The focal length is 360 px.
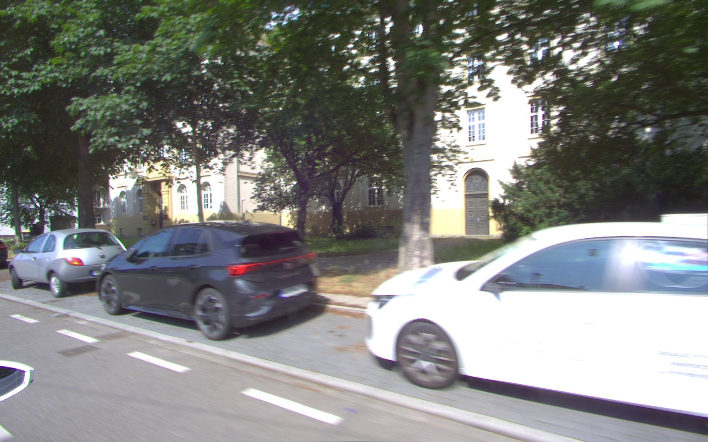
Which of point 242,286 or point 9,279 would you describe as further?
point 9,279

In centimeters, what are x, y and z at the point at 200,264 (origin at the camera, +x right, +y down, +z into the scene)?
(-211, 48, 497)

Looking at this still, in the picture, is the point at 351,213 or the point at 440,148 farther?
the point at 351,213

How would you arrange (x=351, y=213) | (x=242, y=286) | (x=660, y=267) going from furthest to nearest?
(x=351, y=213) > (x=242, y=286) > (x=660, y=267)

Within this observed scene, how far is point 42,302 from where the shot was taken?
24.0ft

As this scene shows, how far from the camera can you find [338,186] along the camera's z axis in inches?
1242

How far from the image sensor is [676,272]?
8.28 feet

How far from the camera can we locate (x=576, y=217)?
1714 cm

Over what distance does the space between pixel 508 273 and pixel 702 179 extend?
13.8 m

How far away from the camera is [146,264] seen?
5.64 metres

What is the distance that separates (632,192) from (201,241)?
1674 centimetres

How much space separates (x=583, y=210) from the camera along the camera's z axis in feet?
55.9

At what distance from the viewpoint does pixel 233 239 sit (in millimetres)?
4816

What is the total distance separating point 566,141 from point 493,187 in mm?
13098

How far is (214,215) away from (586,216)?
2564cm

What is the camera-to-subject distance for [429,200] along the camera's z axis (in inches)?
293

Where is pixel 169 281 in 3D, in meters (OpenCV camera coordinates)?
(-2.75, 0.77, 5.37)

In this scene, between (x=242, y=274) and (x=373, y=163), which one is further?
(x=373, y=163)

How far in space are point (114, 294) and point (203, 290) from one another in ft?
7.93

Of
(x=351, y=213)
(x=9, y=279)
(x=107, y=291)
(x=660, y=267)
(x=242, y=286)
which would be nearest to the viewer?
(x=660, y=267)

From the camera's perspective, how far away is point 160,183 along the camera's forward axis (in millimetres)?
34122

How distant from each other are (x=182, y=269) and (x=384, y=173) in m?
13.8

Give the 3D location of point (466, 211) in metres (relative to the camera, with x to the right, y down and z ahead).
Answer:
(8.03, -1.14, 25.90)
